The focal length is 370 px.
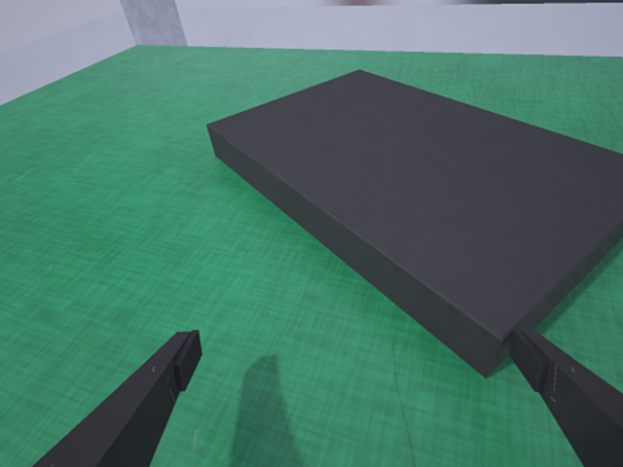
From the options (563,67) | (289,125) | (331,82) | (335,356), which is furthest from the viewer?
(563,67)

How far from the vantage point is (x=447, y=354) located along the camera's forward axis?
0.146m

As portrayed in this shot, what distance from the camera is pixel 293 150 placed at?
0.740 ft

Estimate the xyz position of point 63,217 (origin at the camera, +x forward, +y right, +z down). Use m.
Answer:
(0.241, -0.156, -0.010)

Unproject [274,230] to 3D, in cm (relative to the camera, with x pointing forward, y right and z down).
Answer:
(21.2, -2.1, -0.2)

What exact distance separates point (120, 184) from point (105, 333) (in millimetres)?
130

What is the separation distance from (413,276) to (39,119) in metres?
0.398

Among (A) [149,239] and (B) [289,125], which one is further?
(B) [289,125]

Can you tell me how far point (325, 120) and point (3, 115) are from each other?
34.9 cm

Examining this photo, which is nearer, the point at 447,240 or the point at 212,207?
the point at 447,240

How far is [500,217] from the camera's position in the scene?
164mm

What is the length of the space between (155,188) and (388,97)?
177 millimetres

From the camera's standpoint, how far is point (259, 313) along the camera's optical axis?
0.170m

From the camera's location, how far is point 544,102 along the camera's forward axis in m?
0.302

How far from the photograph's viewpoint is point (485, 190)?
179mm

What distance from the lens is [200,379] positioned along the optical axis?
5.84 inches

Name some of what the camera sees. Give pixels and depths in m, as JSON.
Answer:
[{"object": "box", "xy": [441, 201], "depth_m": 0.176}]

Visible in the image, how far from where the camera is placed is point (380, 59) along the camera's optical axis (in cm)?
41.6
